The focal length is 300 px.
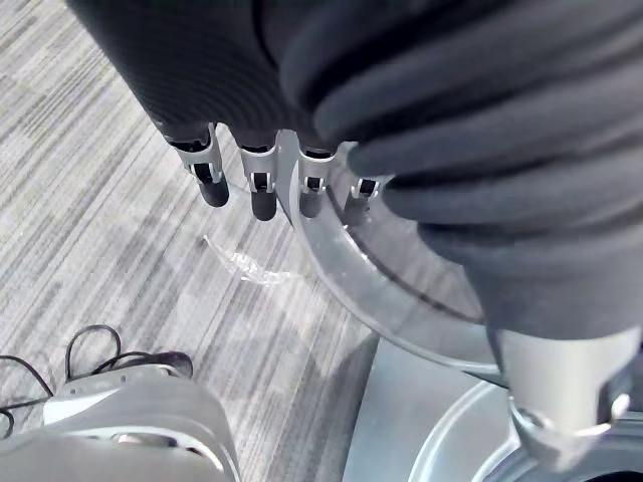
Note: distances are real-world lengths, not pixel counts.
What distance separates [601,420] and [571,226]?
0.105 metres

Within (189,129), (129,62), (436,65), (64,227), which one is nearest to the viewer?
(436,65)

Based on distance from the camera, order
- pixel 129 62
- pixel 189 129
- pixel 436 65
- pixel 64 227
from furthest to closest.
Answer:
pixel 64 227
pixel 189 129
pixel 129 62
pixel 436 65

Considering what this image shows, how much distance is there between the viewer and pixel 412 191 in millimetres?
71

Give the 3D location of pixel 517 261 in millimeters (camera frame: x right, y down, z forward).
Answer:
(41, 2, 66)

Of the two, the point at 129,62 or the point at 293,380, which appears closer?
the point at 129,62

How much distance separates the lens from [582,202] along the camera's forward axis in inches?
2.21

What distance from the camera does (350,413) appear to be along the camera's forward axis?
0.604 metres

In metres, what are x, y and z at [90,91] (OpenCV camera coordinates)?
(-0.451, -0.302, 0.577)

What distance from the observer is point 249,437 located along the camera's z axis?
21.07 inches

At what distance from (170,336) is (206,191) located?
0.449 meters

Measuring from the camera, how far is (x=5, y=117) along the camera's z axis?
521 millimetres

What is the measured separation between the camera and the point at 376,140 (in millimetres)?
66

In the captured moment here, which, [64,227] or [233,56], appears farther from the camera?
[64,227]

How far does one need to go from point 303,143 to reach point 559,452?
0.164 metres

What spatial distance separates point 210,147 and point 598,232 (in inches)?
5.32

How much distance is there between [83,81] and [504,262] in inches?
30.98

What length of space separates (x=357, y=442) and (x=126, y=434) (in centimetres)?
47.5

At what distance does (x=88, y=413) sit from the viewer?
0.806 feet

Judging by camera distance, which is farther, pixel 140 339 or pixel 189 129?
pixel 140 339

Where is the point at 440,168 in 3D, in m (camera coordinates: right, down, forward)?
(0.023, -0.017, 0.062)

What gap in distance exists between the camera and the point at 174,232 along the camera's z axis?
1.862 feet

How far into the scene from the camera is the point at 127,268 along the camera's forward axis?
0.530 metres
